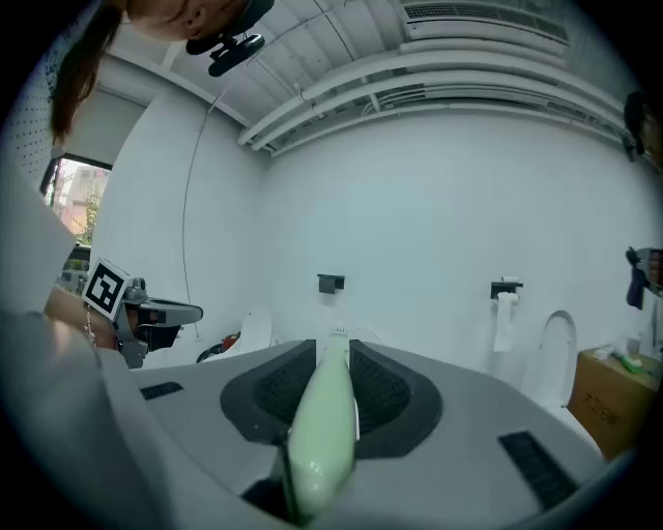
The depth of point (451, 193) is 82.2 cm.
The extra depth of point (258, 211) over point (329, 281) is 66.7 cm.
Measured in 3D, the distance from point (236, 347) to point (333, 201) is 142.2 cm.
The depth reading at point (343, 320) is 109.1 cm.
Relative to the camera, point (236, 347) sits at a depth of 104.6 cm.
